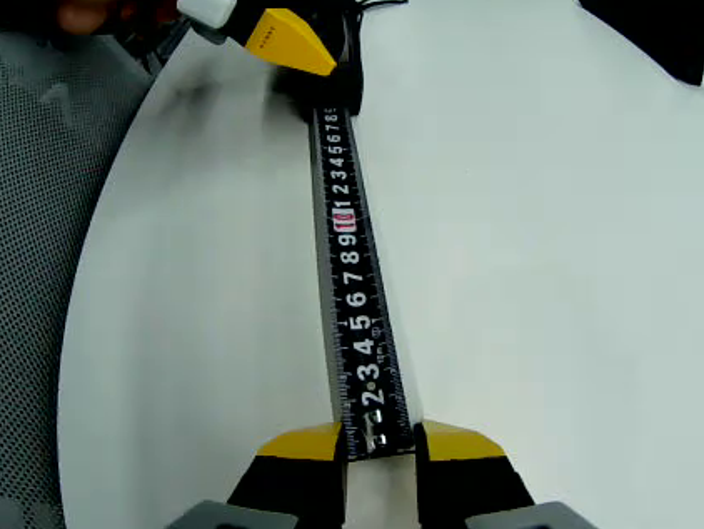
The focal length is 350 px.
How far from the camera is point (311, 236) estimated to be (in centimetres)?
17.2

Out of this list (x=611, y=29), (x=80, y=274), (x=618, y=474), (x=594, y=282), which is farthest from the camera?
(x=611, y=29)

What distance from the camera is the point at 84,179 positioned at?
0.214m

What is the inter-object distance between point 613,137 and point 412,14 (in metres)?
0.240

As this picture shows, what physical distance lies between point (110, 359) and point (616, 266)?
10.59 inches

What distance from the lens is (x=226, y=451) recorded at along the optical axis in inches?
4.92

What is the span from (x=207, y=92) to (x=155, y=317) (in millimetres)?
194

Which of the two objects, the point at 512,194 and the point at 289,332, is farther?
the point at 512,194

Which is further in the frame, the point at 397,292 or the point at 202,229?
the point at 202,229

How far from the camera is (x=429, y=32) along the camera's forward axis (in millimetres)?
277

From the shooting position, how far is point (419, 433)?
10.3cm

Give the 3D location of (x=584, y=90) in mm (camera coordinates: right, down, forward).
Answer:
(198, -149, 228)

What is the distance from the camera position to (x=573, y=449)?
0.112 meters

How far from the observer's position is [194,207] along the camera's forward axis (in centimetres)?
18.8

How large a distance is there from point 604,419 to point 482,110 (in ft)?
0.659

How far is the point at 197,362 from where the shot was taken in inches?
5.68

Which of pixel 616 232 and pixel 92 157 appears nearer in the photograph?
pixel 616 232

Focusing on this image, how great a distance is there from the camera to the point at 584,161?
0.615 ft

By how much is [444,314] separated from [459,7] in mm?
368

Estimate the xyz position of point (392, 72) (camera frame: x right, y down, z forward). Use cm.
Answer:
(3.0, -14.7, 24.1)

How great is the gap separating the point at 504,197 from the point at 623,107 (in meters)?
0.188

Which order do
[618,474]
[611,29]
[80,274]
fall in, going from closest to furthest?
1. [618,474]
2. [80,274]
3. [611,29]

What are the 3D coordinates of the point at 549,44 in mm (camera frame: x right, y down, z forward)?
(201, -227, 270)
